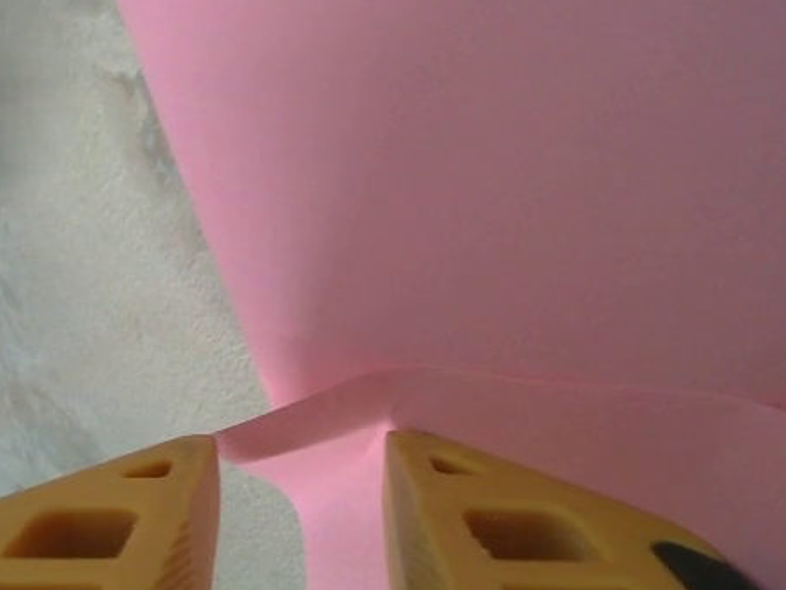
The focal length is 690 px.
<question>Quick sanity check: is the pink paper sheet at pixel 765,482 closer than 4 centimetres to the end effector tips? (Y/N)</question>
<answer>N</answer>
